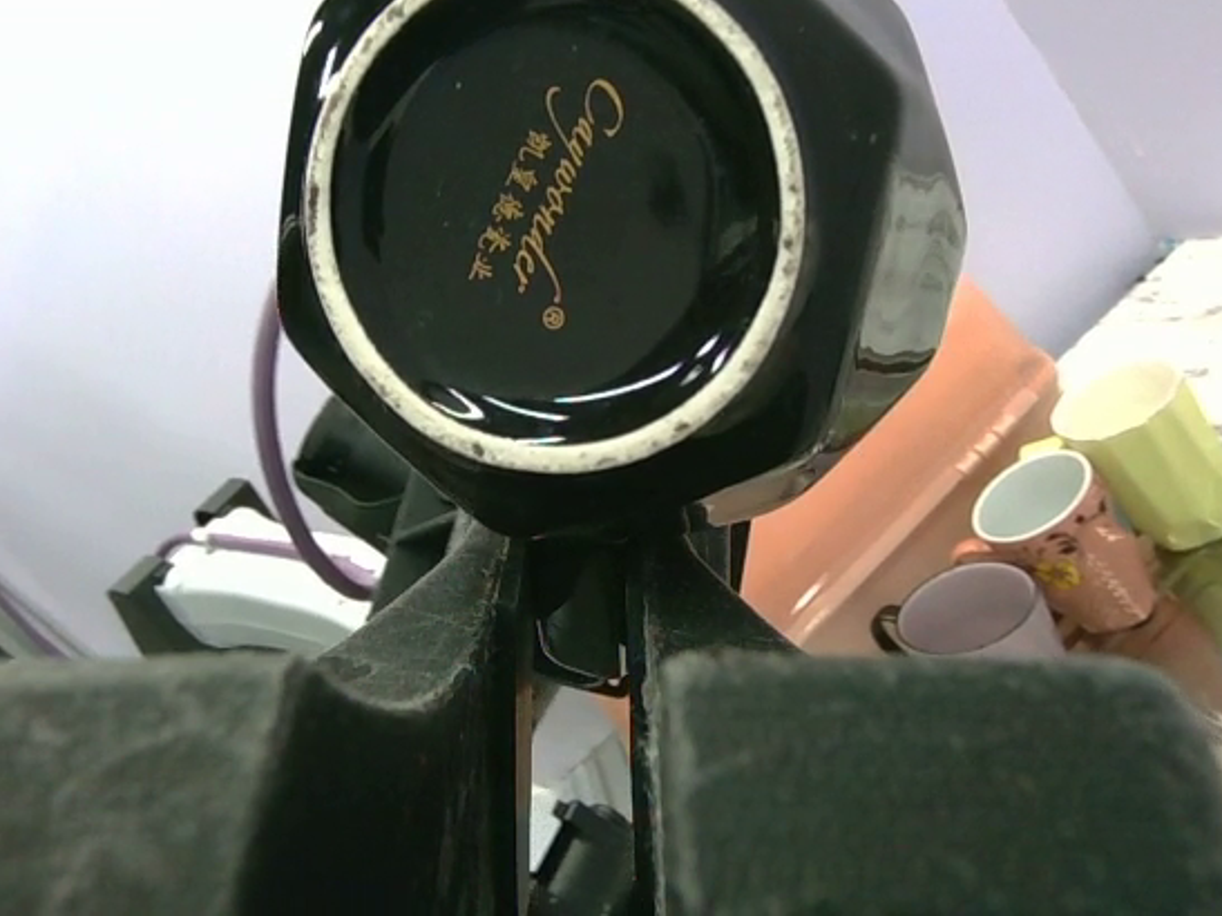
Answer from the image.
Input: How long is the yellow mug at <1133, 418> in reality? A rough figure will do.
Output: About 12 centimetres.
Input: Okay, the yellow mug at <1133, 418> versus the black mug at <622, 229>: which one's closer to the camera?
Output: The black mug.
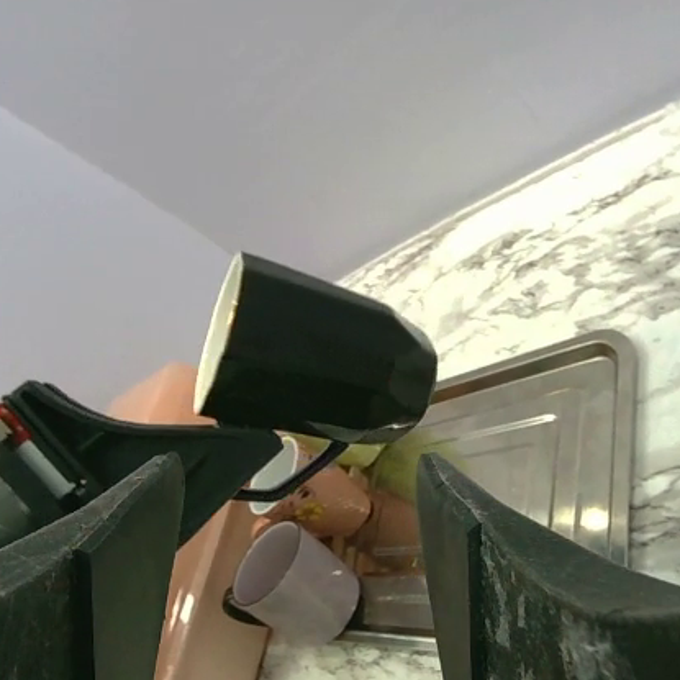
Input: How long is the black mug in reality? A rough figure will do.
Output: About 11 centimetres.
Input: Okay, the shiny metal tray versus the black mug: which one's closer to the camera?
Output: The black mug.
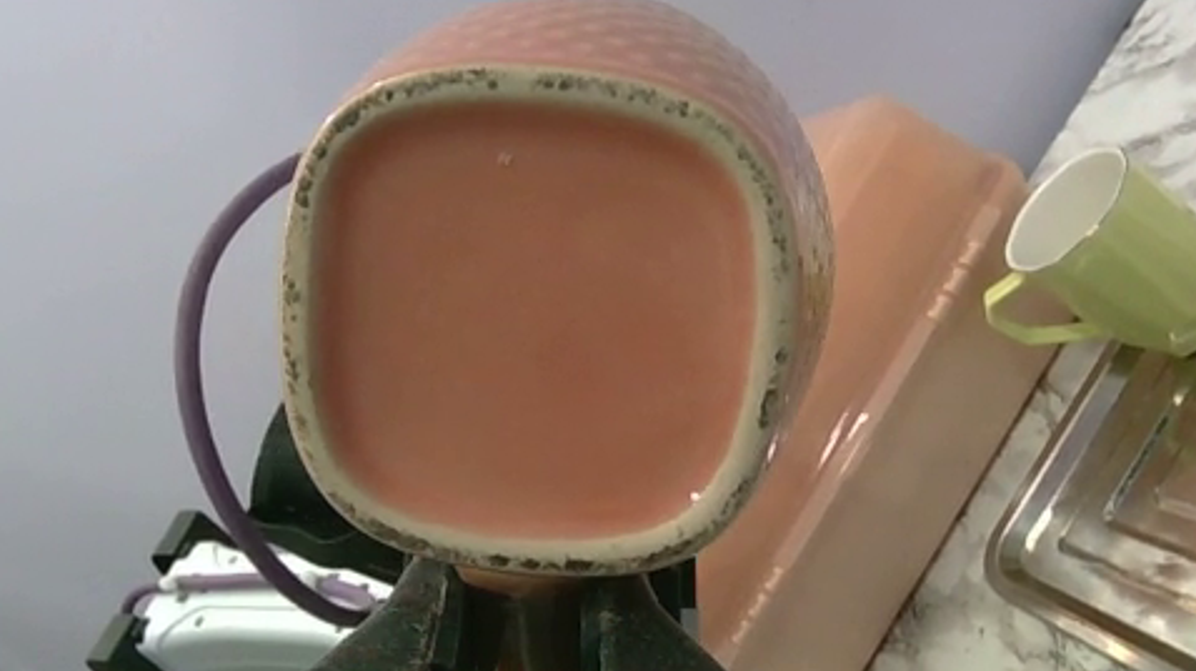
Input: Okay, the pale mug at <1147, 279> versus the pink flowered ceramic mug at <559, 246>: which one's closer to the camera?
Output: The pink flowered ceramic mug.
